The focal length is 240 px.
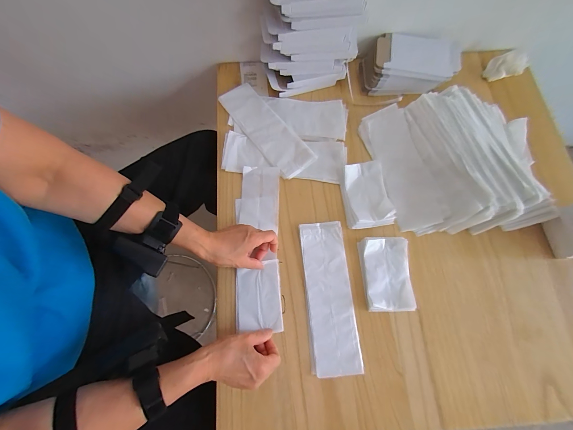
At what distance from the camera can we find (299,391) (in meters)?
0.393

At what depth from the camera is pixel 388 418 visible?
379 millimetres

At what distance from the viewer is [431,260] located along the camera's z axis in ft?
1.497

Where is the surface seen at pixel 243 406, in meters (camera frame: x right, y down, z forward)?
(-0.068, 0.303, 0.384)

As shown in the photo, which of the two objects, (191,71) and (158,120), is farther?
(158,120)

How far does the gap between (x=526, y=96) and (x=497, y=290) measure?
45.6 cm

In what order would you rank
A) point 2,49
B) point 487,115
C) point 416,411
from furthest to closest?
point 2,49 > point 487,115 > point 416,411

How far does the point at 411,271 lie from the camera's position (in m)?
0.462

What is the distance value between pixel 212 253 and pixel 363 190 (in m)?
0.314

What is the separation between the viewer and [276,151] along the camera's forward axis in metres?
0.511

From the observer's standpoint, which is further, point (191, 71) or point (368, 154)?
point (191, 71)

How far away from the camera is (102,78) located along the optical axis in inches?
25.89

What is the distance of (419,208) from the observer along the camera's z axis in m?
0.477

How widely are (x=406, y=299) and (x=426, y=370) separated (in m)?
0.116

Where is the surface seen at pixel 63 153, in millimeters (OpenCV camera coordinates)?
(-245, -67, 267)

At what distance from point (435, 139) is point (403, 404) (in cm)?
46.6

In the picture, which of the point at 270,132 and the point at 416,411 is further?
the point at 270,132

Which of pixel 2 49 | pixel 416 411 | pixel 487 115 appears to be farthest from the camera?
pixel 2 49

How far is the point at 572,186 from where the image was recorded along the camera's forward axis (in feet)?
1.524

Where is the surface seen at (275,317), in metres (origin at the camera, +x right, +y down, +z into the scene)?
(-0.019, 0.179, 0.427)

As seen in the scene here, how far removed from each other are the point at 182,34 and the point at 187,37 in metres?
0.012

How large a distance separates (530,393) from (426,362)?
6.27 inches

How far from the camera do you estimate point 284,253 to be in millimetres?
462
